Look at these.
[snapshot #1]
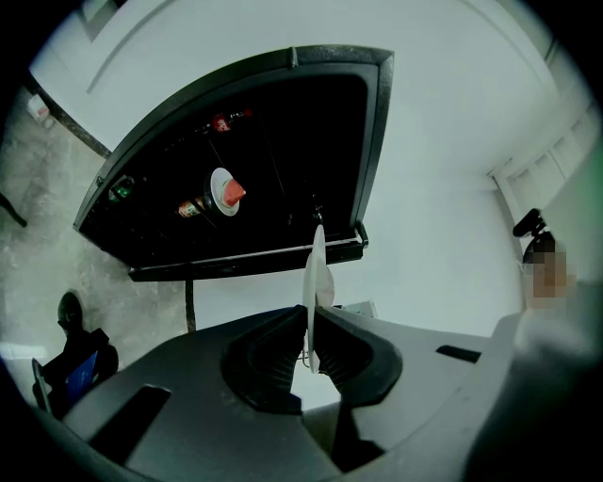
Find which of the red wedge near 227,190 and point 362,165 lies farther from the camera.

The red wedge near 227,190 lies farther out.

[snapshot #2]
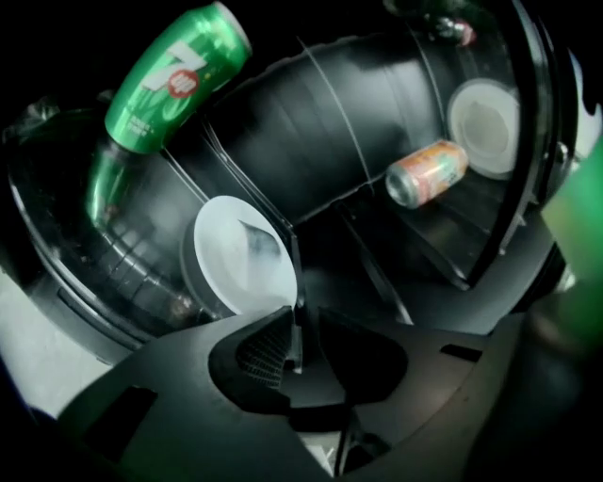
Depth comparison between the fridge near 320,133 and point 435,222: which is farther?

The fridge near 320,133 is deeper.

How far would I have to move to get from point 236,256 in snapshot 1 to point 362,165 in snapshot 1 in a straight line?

Approximately 39.0 cm.

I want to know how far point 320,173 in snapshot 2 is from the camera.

The camera is 25.9 cm from point 320,173 in snapshot 2.

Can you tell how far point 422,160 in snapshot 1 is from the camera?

Roughly 63.2 cm from the viewpoint.

